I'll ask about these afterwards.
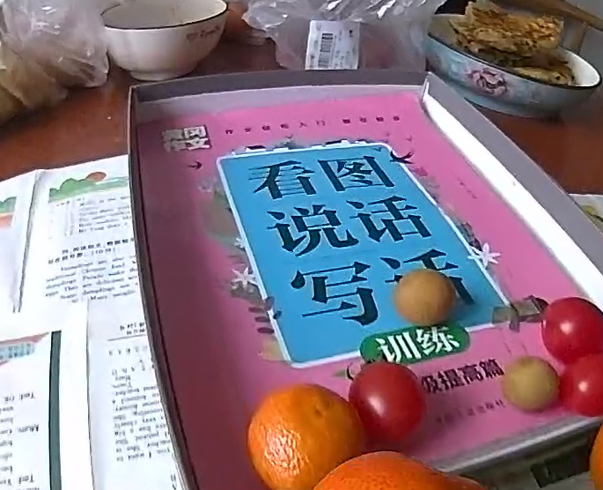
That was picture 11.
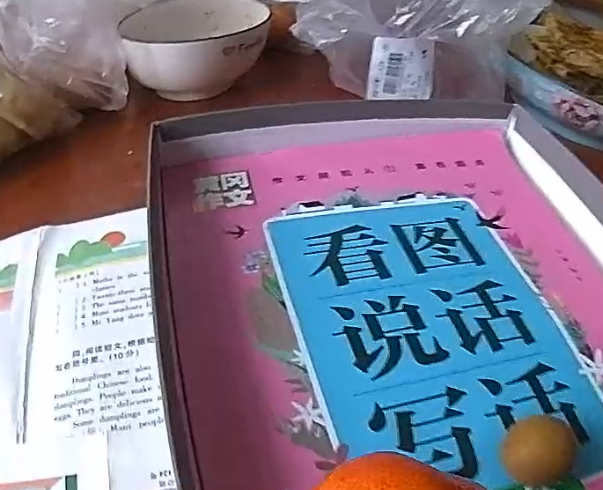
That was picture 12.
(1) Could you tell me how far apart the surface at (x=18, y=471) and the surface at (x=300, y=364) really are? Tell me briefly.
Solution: Close to 0.122 m.
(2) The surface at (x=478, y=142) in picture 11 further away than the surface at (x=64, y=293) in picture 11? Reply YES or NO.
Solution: YES
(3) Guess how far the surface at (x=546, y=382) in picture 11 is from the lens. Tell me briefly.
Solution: Approximately 0.193 m.
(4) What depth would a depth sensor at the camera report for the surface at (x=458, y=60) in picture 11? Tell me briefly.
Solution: The surface at (x=458, y=60) in picture 11 sits about 0.446 m away.
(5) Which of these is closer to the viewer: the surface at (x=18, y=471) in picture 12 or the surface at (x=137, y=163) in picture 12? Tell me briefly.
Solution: The surface at (x=18, y=471) in picture 12 is closer.
